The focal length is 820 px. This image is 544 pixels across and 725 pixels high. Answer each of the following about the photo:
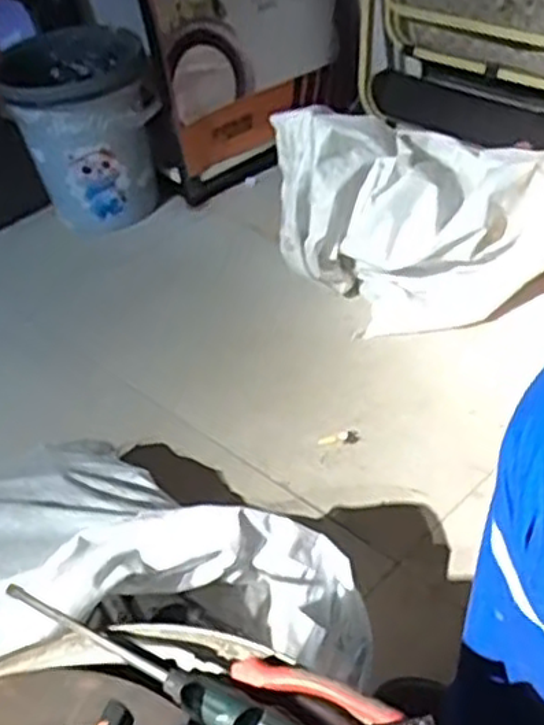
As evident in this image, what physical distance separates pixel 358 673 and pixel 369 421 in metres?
0.423

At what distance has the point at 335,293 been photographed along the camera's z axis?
1.341 m

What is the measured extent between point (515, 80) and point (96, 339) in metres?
0.862

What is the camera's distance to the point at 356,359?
1.217 meters

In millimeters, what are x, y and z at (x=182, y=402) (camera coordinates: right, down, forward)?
(-127, 59, 1194)

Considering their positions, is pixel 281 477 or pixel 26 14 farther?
pixel 26 14

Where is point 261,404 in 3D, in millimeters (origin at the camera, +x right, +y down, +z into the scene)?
(-15, 63, 1187)

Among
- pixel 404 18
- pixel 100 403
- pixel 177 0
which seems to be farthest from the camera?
pixel 404 18

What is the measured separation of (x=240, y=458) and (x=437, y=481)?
0.866 feet

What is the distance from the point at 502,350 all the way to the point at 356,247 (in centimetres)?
26.5

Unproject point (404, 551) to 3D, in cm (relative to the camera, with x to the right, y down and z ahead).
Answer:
(15.7, 22.3, 94.6)

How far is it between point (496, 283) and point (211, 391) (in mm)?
456

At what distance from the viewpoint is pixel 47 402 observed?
119.4 cm

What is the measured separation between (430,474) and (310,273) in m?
0.378

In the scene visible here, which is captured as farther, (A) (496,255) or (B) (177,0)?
(B) (177,0)

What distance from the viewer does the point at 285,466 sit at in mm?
1080

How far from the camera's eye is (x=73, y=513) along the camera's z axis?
0.820m

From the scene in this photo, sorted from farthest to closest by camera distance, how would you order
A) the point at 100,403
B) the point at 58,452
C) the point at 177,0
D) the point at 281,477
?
the point at 177,0
the point at 100,403
the point at 281,477
the point at 58,452

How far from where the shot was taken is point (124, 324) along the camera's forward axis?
1.337m

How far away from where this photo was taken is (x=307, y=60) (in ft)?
5.238

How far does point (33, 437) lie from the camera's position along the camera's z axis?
1.115m

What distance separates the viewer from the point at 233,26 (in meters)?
1.454
